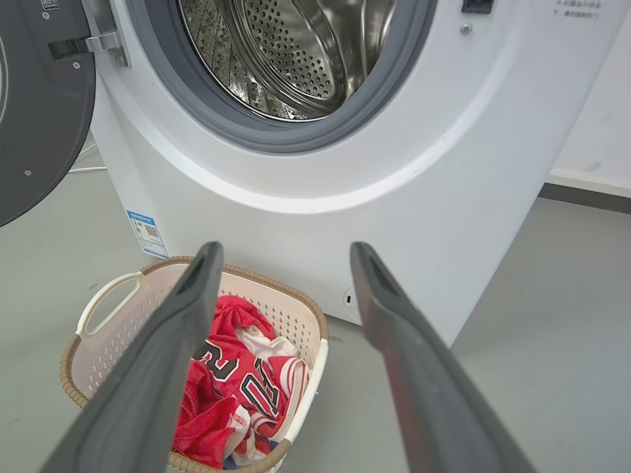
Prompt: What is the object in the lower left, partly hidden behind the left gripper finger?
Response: A laundry basket

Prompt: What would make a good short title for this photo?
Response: Laundry Day for a Robot

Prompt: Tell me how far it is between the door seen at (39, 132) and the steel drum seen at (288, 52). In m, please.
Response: about 0.496 m

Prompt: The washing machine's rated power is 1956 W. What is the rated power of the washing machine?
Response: The washing machine's rated power is 1956 W.

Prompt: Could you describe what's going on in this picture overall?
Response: A white front-loading machine stands on a grey floor with its round door swung open, showing the metal drum inside. In front of it sits a basket holding red and white clothing. Two blurry grey gripper fingers reach in from the bottom of the view.

